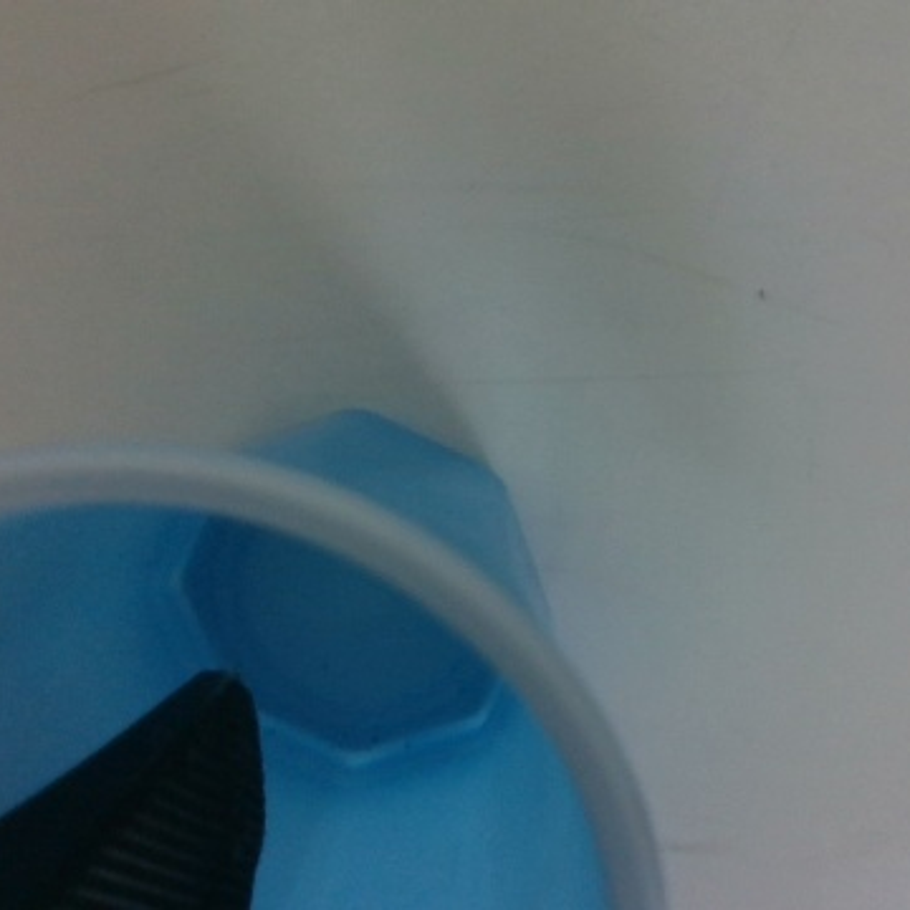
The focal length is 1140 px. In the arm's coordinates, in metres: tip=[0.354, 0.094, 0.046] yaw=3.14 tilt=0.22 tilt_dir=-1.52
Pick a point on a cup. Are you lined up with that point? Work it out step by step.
Cup: pixel (342, 645)
Where the gripper would land: (590, 677)
Gap right in the image ≈ -0.033 m
Gap up in the image ≈ 0.005 m
Image right, in the arm's axes = (cos(yaw), sin(yaw)) = (cos(3.14), sin(3.14)) = (-1.000, 0.002)
Image up, in the arm's axes = (-sin(yaw), cos(yaw)) = (-0.002, -1.000)
Move = gap right · image right + gap up · image up = -0.033 · (-1.000, 0.002) + 0.005 · (-0.002, -1.000) = (0.033, -0.005) m
New position = tip + move = (0.354, 0.094) + (0.033, -0.005) = (0.387, 0.089) m
Length of the move = √(0.033² + (-0.005)²) = 0.033 m
Lined up (within 0.02 m)? 0.033 ≥ 0.02, so no
